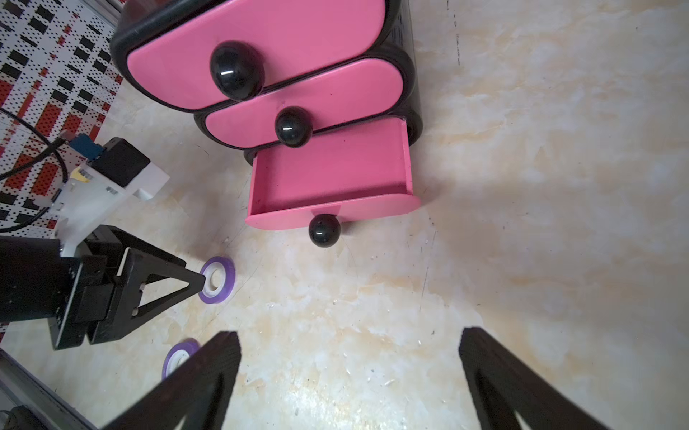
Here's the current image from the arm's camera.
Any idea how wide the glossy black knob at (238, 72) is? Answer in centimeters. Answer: 3.0 centimeters
